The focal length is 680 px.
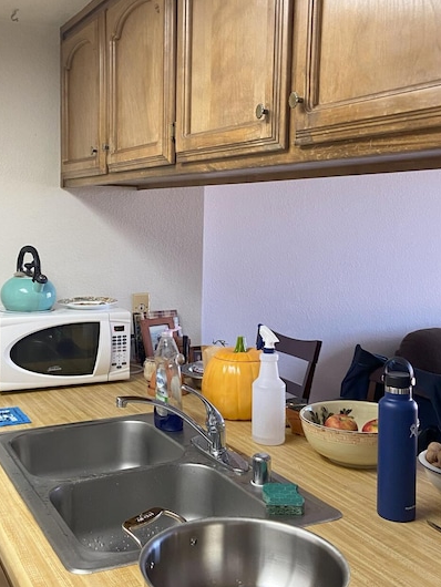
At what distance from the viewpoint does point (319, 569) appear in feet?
3.43

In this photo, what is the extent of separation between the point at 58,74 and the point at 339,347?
1953 mm

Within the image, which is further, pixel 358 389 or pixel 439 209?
pixel 439 209

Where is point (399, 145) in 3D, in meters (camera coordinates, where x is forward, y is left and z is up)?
(1.08, -0.28, 0.23)

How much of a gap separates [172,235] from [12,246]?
2.06ft

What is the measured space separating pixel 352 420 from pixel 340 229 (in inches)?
76.6

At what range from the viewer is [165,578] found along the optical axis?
3.43 ft

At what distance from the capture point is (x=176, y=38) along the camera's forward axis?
1662mm

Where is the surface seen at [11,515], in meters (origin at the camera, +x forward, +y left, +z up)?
(1.35, 0.42, -0.44)

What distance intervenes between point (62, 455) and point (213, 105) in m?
1.04

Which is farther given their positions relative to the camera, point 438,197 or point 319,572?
point 438,197

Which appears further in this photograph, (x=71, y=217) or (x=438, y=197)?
(x=438, y=197)

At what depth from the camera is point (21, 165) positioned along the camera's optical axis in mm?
2437

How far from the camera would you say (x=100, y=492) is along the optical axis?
5.22 feet

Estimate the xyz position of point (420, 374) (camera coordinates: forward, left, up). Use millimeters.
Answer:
(2212, -633, -257)

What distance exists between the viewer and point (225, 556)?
111 cm

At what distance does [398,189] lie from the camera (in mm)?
3670

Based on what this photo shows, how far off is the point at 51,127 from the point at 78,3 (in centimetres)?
48

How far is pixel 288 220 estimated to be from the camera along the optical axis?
3.33m

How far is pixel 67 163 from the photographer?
8.05 feet

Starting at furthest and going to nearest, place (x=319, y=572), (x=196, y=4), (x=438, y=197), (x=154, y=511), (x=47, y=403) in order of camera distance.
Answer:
(x=438, y=197)
(x=47, y=403)
(x=196, y=4)
(x=154, y=511)
(x=319, y=572)

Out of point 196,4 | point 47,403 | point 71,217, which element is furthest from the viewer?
point 71,217

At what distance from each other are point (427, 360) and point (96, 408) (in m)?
1.94
